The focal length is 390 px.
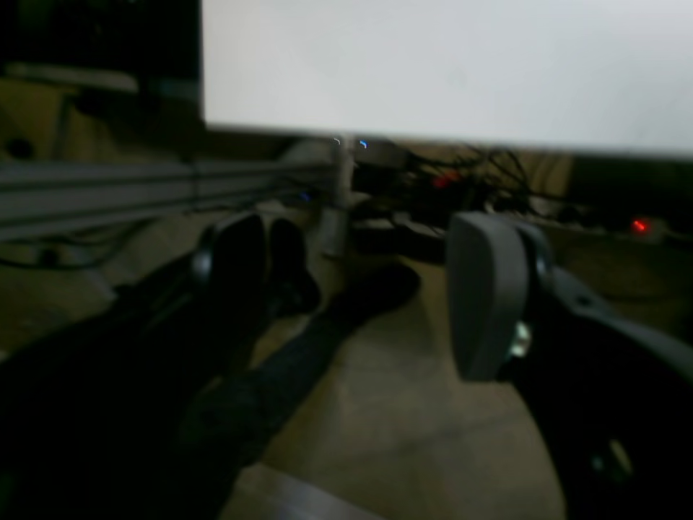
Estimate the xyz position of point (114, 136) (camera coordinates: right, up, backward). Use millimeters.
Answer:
(-731, 391, -1264)

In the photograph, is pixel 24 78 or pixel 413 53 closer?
pixel 413 53

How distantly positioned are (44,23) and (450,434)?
1.37 m

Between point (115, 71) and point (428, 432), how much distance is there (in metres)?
1.13

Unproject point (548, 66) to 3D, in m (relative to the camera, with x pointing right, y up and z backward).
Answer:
(0.090, 0.086, -0.171)

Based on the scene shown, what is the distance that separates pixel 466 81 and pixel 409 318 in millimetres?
901

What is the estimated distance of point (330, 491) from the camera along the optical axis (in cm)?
128.2

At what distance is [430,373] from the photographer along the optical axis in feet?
3.45

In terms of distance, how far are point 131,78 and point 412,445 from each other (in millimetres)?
1122

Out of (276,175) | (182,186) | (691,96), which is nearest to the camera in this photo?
(691,96)

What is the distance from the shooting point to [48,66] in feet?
2.85

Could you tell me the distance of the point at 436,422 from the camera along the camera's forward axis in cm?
107.0

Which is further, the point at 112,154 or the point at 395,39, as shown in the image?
the point at 112,154

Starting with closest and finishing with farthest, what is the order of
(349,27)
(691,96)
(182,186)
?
(691,96) < (349,27) < (182,186)

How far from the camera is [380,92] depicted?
20.9 cm

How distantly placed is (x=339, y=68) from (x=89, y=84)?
2.784 ft

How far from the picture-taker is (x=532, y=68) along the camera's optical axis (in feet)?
0.57

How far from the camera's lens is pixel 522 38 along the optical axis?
0.17 metres

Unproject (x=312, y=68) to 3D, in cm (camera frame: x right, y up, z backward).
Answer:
(-1.9, 10.8, -22.5)

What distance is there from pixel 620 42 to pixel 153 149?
4.204 feet

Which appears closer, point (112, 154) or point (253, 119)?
point (253, 119)

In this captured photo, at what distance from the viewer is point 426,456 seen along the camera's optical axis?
110.0cm

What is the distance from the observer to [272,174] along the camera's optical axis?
2.307 feet
